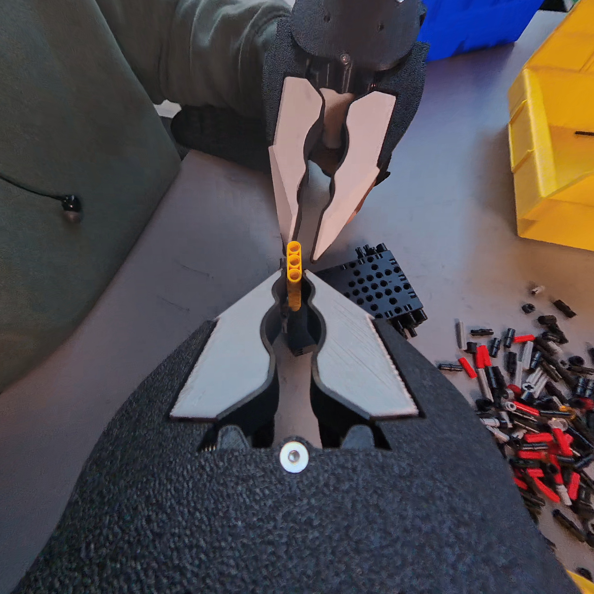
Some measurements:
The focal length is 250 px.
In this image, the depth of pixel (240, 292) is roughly 8.9 inches.
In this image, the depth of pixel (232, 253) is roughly 9.6 inches.
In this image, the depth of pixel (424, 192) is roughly 10.6 inches.
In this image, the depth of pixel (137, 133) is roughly 9.8 inches.
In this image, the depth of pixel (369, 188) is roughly 6.0 inches.
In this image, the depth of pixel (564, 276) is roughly 8.8 inches.
